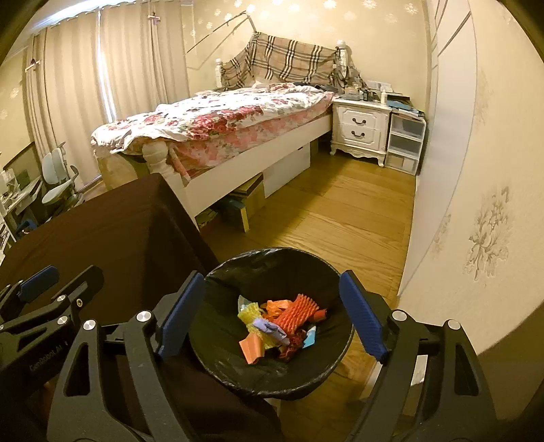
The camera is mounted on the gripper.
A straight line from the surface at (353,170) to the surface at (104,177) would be 2.42 metres long.
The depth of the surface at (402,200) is 1.25 metres.
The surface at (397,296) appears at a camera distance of 0.71 metres.
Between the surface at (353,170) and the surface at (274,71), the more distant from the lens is the surface at (274,71).
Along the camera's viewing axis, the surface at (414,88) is 1.33 metres out.
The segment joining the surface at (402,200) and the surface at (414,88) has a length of 1.18 metres.
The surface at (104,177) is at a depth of 1.63 metres.
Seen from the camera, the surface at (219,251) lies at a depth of 1.02 metres.
